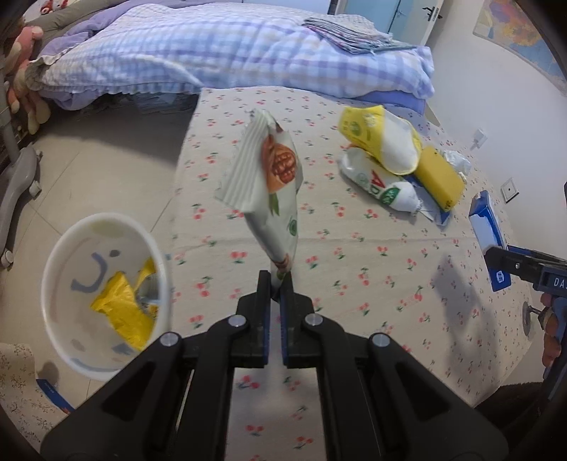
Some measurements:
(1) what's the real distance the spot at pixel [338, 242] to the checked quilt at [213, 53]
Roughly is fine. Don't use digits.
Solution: forty-eight centimetres
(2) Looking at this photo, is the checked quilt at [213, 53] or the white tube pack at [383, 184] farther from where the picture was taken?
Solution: the checked quilt
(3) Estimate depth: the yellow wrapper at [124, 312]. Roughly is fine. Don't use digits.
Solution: twenty-three centimetres
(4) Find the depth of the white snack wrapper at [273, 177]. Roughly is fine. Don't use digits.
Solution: eight centimetres
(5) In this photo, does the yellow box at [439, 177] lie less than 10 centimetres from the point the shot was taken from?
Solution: no
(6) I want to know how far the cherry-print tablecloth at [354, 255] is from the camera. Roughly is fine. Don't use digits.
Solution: twenty-one centimetres
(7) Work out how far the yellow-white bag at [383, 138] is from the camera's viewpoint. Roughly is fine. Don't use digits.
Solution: nineteen centimetres
